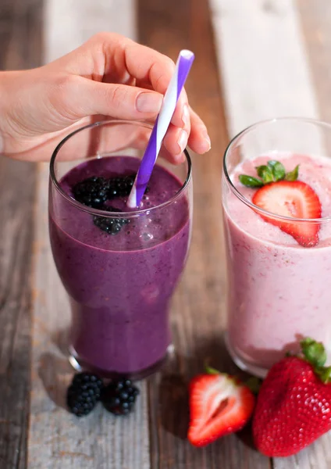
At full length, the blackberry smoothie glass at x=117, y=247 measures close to 144 millimetres.
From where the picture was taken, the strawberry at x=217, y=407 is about 579 millimetres away.
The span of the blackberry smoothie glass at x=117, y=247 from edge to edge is 76 millimetres.
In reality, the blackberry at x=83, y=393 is 19 millimetres wide.
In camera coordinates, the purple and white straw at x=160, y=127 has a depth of 493 millimetres.
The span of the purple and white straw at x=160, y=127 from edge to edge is 7 millimetres.
